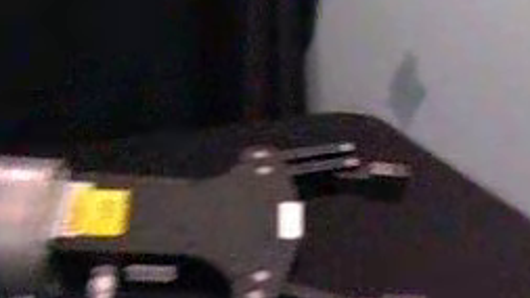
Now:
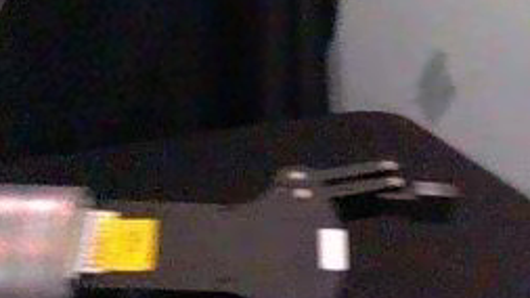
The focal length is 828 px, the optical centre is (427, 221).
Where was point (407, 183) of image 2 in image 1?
[362, 163]
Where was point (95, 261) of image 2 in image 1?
[70, 226]
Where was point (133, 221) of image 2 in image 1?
[106, 191]
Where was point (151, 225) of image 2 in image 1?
[124, 196]
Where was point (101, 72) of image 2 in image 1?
[84, 67]
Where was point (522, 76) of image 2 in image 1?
[487, 76]
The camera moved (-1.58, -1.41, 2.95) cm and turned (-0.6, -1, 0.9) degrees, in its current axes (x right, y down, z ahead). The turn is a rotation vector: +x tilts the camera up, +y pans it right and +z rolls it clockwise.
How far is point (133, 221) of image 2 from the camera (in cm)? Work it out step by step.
Same point in image 1: (106, 191)
Lens distortion: small
Without the rotation = (106, 191) rotated by (0.6, 1, -0.9) degrees = (122, 187)
Shift in y = 187 − 221 = -34 px
Pixels from centre = 187 − 221 = -34 px
Depth = (focal length × move down − pixels from centre × move ahead) ÷ shift = (828 × (-1.41) − (-34) × 2.95) ÷ (-34) = (-1167.48 − (-100.3)) ÷ (-34) = -1067.18 ÷ (-34) = 31.4 cm
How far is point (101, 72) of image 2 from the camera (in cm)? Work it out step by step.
Same point in image 1: (84, 67)
Lens distortion: small
Without the rotation = (84, 67) rotated by (0.6, 1, -0.9) degrees = (98, 64)
Shift in y = 64 − 72 = -8 px, too small to triangulate
Estimated depth ≈ 86.6 cm
